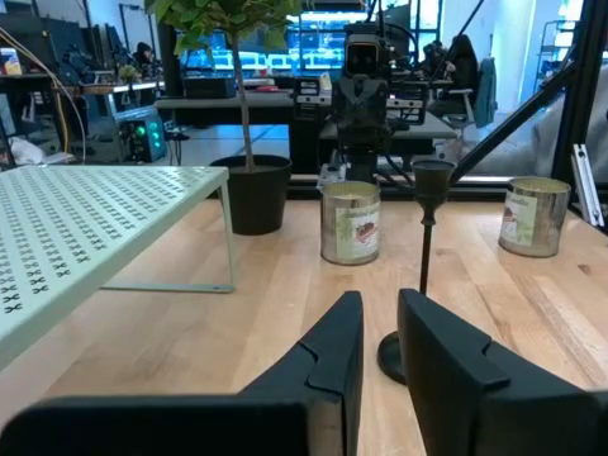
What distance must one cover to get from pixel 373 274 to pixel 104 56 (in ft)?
15.653

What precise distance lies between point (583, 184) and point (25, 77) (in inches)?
162.78

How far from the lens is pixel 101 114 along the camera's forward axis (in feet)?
12.866

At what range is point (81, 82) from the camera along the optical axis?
3.865 meters

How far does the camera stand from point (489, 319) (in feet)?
1.308

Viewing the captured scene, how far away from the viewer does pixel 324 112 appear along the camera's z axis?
40.65 inches

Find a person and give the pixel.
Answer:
[606, 124]

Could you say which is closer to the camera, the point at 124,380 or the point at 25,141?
the point at 124,380

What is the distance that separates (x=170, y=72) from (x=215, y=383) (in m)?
0.936

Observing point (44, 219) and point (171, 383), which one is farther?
point (171, 383)

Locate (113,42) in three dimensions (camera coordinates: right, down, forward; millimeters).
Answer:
(-1973, -1933, 4439)

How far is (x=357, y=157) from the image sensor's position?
0.724 metres

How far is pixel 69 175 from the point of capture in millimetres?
422

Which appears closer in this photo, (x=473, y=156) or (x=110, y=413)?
(x=110, y=413)

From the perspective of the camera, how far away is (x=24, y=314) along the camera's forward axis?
0.629ft

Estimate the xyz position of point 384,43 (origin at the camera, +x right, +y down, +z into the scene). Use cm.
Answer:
(11.3, -25.6, 56.4)

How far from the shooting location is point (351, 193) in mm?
520

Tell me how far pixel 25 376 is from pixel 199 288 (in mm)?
176
